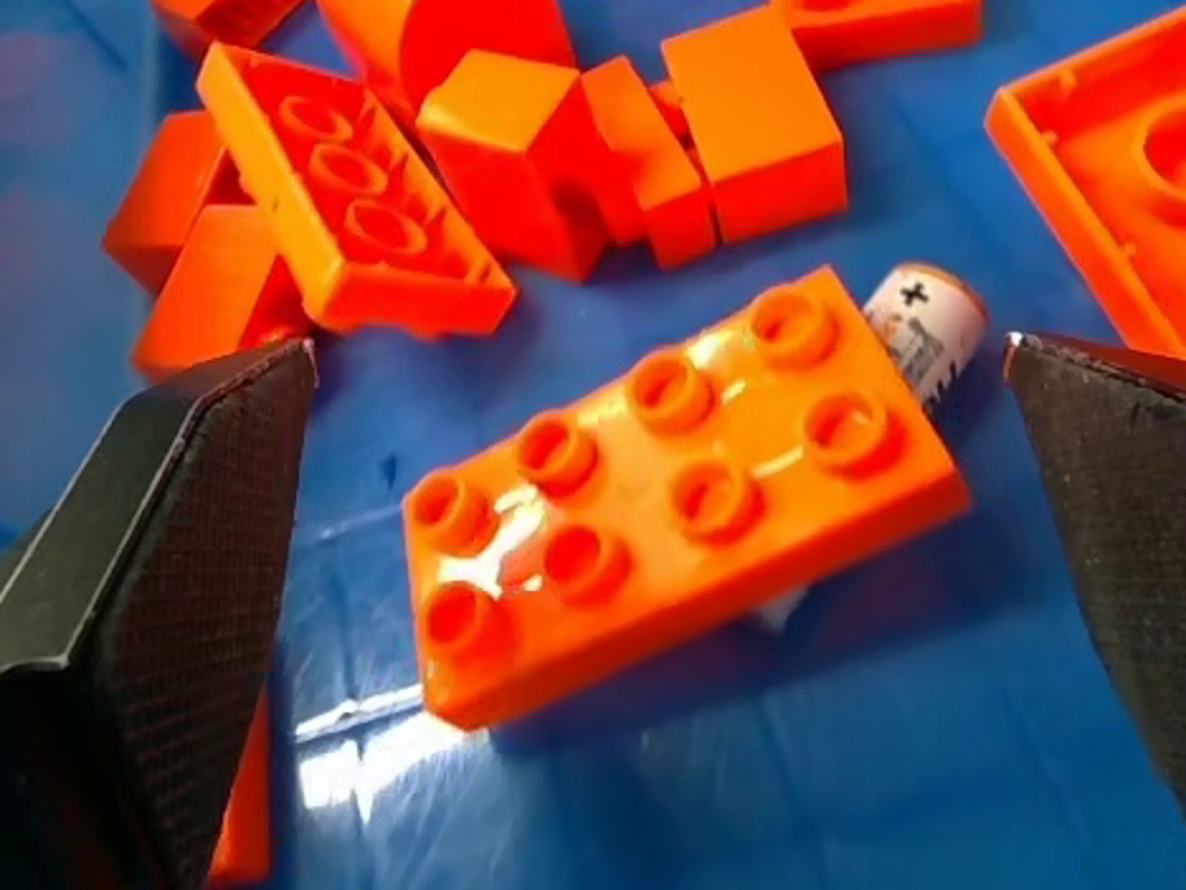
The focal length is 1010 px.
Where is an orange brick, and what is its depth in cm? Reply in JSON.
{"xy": [685, 493], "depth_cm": 11.2}
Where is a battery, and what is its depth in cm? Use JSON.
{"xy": [928, 325], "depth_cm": 11.9}
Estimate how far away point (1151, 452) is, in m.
0.08
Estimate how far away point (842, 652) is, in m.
0.11
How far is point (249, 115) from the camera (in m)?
0.15
